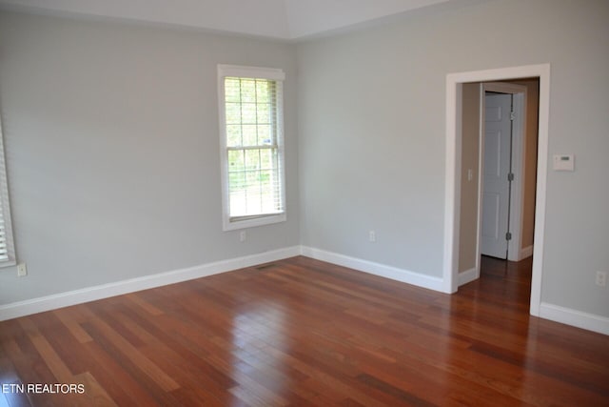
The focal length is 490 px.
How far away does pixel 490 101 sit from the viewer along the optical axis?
223 inches

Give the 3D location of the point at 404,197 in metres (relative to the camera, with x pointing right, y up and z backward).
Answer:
(1.00, 0.06, -4.93)

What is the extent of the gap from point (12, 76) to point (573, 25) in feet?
14.3

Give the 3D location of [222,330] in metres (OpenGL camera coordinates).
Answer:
(-0.65, -1.01, -3.92)

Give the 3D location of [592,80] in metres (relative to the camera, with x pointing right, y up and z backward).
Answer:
(2.06, 0.88, -3.53)

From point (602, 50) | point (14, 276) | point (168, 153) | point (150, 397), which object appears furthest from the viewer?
point (168, 153)

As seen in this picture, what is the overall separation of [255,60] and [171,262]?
238cm

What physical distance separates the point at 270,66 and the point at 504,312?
3.56m

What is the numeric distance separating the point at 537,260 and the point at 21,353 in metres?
3.98

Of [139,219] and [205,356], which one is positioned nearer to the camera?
[205,356]

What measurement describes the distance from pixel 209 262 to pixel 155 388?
241 centimetres

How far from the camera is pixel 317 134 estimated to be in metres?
5.78

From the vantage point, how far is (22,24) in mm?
4027

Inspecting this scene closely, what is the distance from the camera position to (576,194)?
3.71 metres

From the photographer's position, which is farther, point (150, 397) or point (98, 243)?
point (98, 243)

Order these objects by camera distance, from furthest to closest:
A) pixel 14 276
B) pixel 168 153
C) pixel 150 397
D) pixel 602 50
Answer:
pixel 168 153, pixel 14 276, pixel 602 50, pixel 150 397

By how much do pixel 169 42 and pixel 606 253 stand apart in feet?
13.8

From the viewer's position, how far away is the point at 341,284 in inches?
197

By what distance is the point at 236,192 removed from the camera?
18.2ft

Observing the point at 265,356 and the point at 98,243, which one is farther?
the point at 98,243

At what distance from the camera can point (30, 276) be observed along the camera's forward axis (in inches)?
168

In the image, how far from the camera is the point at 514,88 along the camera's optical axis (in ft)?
17.5

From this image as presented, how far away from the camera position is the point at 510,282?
4926 mm
